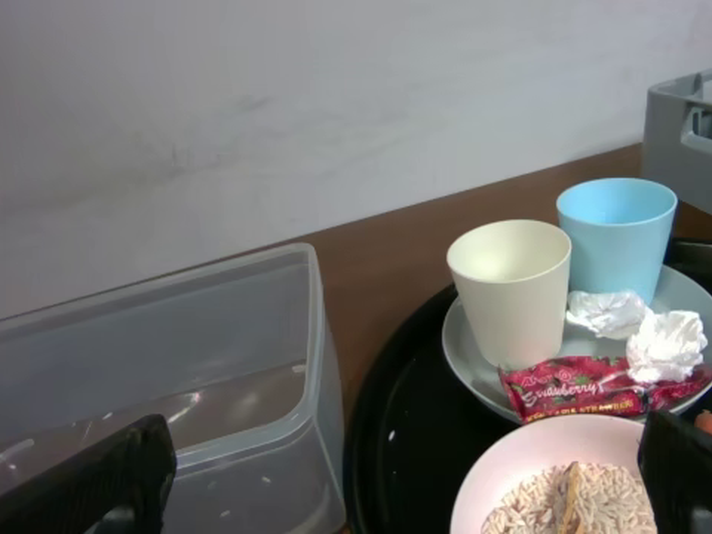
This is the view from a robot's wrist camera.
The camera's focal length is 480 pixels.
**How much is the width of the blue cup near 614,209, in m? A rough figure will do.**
0.07 m

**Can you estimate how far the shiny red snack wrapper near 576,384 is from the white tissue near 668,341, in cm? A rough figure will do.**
7 cm

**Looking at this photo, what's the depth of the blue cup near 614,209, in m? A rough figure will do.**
0.36 m

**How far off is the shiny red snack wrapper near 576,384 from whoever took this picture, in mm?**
289 mm

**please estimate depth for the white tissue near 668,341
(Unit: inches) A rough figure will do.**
12 in

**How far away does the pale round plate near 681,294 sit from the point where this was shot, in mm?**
348 mm

